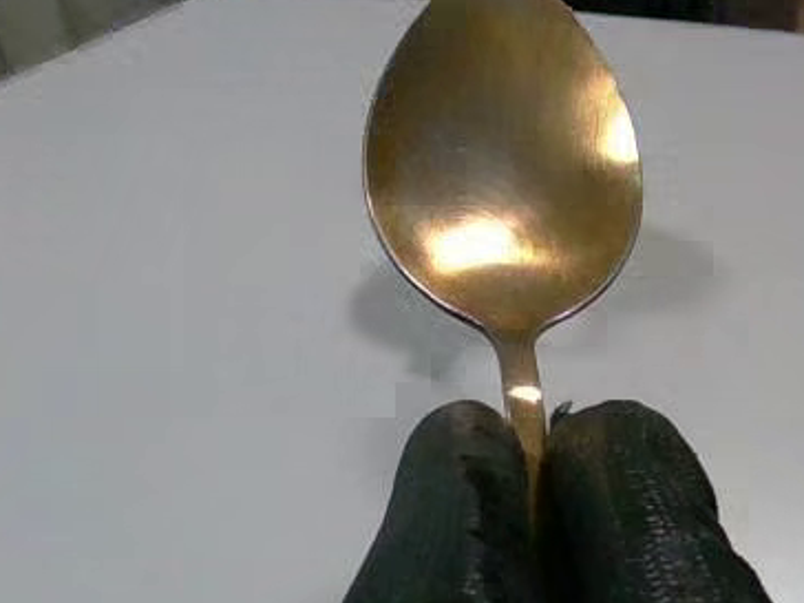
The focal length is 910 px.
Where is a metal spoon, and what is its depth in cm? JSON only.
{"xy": [502, 177], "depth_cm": 12.8}
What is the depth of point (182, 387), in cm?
34.0
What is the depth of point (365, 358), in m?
0.35
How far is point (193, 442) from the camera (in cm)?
31.5
